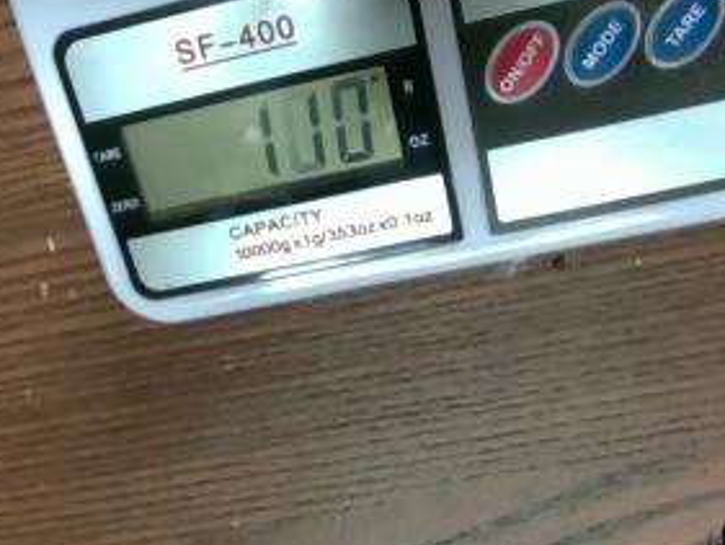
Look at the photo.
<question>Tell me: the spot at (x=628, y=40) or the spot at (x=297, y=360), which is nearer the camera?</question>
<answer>The spot at (x=628, y=40).</answer>
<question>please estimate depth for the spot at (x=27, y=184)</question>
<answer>Roughly 184 mm.</answer>
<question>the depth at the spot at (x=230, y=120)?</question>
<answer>Roughly 159 mm.</answer>
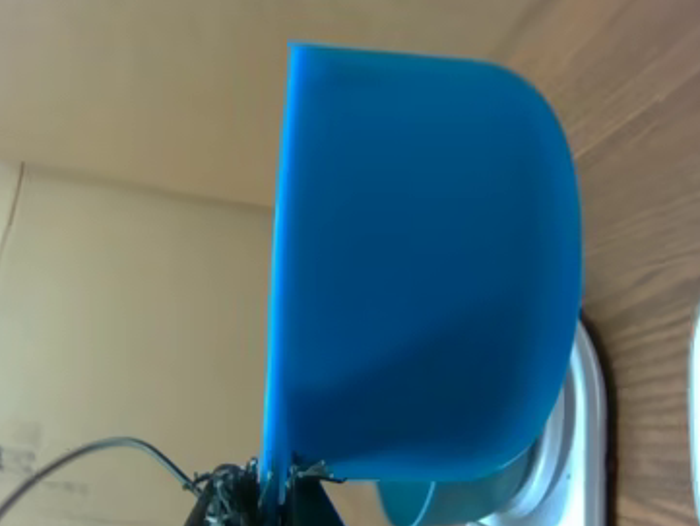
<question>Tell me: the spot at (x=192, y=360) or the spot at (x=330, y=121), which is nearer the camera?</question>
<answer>The spot at (x=330, y=121).</answer>
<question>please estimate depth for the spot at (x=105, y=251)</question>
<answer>Roughly 1212 mm.</answer>
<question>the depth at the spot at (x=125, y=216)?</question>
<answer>Roughly 1223 mm.</answer>
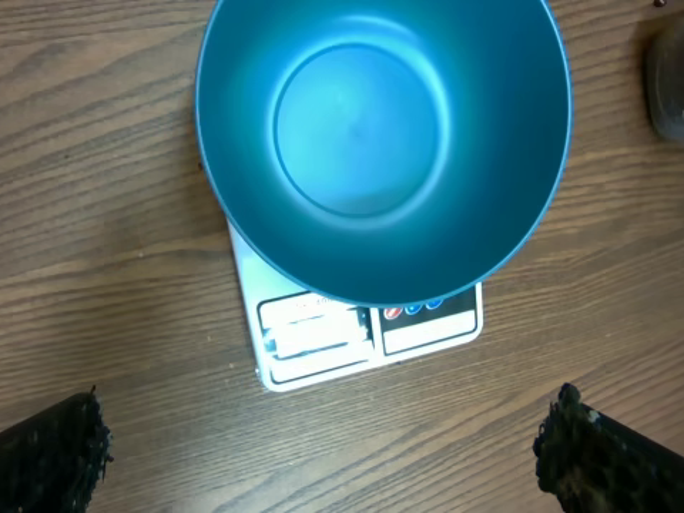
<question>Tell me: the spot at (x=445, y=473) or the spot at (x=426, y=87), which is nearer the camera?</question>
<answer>The spot at (x=426, y=87).</answer>
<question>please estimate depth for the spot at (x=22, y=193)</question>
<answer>Roughly 252 mm.</answer>
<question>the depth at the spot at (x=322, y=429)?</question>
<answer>Roughly 311 mm.</answer>
